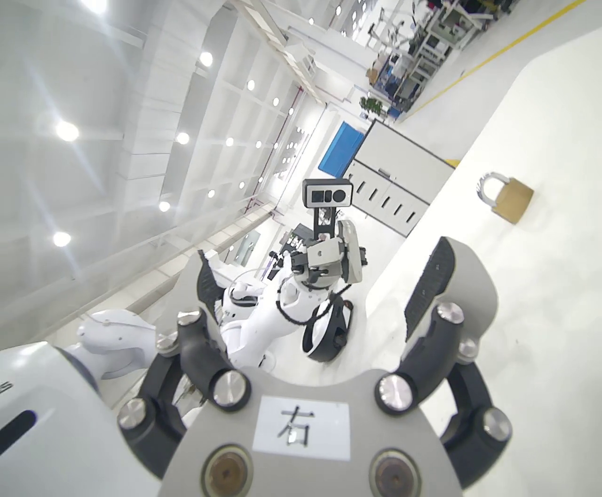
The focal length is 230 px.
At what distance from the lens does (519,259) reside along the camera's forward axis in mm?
227

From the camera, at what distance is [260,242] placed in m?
6.115

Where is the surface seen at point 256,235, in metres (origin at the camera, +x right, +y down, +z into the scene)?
(-1.377, -0.037, 6.193)

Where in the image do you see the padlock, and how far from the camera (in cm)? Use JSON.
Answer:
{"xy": [506, 200], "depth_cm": 25.5}

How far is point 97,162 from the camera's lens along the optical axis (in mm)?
2804

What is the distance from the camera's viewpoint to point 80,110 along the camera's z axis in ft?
7.629

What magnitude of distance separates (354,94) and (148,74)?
5.002 metres

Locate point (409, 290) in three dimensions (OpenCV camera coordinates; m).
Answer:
(0.188, 0.097, 0.407)

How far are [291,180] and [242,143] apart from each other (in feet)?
5.205

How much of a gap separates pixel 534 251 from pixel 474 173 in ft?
0.744

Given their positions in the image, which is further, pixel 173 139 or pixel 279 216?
pixel 279 216

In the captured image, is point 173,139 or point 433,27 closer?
point 173,139

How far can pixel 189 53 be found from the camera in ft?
10.151

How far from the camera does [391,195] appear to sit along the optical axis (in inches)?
81.59

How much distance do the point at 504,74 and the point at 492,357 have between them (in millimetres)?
3217

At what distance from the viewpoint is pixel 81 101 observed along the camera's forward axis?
90.16 inches

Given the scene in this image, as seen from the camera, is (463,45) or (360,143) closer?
(360,143)

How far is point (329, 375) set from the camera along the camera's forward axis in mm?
2351
